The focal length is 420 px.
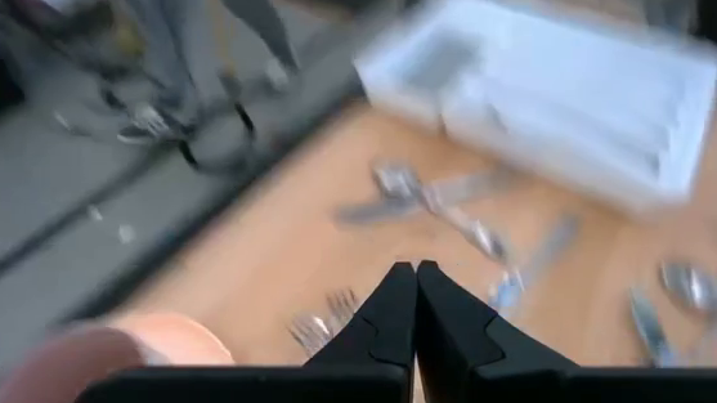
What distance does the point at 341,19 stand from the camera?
8.351 ft

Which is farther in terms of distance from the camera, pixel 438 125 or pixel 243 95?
pixel 243 95

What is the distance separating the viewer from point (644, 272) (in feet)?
1.23

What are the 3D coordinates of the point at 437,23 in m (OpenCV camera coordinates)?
(0.118, -0.267, 0.628)

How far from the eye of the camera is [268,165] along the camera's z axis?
479 millimetres

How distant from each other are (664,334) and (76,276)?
1629 millimetres

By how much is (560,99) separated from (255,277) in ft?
1.36

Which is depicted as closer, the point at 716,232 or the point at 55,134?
the point at 716,232

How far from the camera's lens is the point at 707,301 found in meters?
0.35

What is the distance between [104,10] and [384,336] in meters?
3.08

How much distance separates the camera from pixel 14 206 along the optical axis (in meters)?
1.65

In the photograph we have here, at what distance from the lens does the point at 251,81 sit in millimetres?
2136

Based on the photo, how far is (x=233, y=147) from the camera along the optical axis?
1.76 metres

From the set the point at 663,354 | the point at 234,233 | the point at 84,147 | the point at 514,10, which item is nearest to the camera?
the point at 663,354

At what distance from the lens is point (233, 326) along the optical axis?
36.2 centimetres

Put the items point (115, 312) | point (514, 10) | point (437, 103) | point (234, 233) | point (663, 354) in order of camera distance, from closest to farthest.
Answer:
point (663, 354), point (115, 312), point (234, 233), point (437, 103), point (514, 10)

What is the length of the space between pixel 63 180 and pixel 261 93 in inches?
35.84

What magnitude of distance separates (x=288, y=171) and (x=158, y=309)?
7.63 inches

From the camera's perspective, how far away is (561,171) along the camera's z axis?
0.44 meters

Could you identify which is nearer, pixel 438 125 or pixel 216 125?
pixel 438 125

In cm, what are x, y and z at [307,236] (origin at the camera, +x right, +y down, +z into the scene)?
(-5.1, 3.5, 42.1)

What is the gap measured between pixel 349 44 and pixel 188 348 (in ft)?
7.34

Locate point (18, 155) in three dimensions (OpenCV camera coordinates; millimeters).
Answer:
(-1458, -198, 1850)
